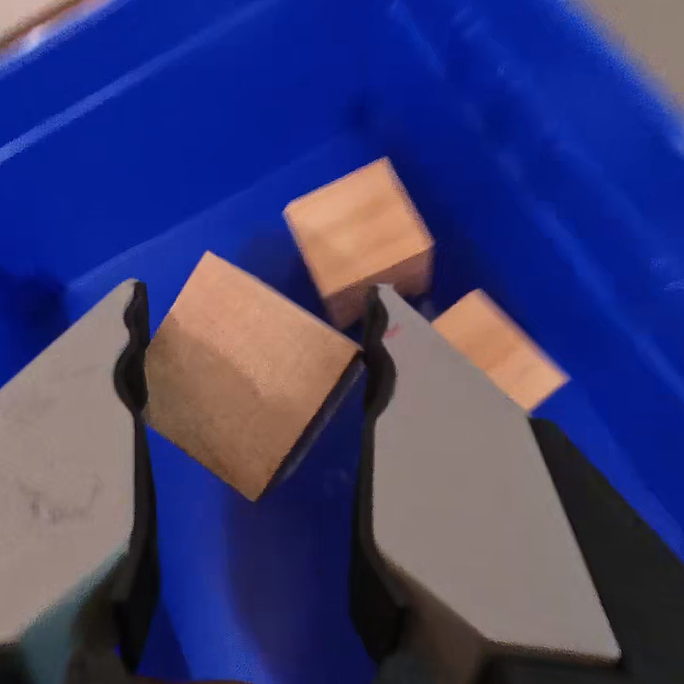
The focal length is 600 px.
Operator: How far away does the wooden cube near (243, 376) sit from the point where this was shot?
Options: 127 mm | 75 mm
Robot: 127 mm
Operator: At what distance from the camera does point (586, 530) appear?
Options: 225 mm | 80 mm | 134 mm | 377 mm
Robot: 80 mm
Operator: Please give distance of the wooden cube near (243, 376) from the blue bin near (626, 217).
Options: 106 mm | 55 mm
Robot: 106 mm
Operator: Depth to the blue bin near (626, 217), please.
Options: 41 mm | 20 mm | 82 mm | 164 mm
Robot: 164 mm
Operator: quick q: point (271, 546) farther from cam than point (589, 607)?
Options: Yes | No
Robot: Yes
